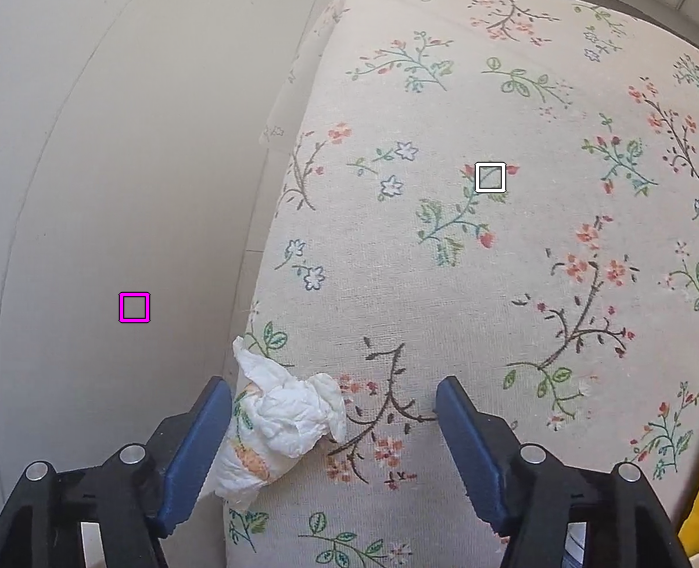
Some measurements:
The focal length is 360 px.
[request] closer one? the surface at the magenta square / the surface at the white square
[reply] The surface at the white square
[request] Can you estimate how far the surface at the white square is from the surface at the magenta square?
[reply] Roughly 24.2 centimetres
